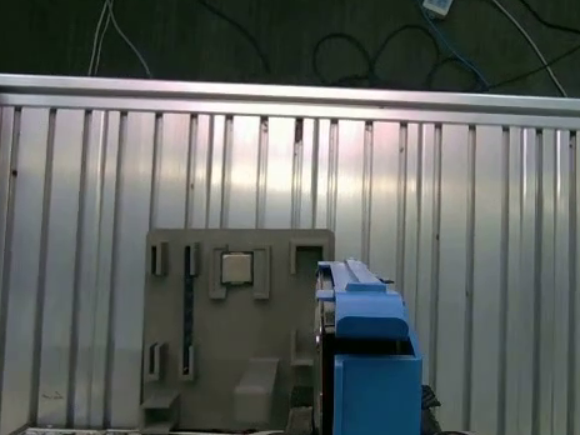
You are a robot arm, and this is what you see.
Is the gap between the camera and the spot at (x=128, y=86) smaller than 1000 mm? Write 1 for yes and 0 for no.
1
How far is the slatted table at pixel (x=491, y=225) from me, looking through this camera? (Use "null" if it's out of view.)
approx. 551 mm
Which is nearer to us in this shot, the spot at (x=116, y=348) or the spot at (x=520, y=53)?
the spot at (x=116, y=348)
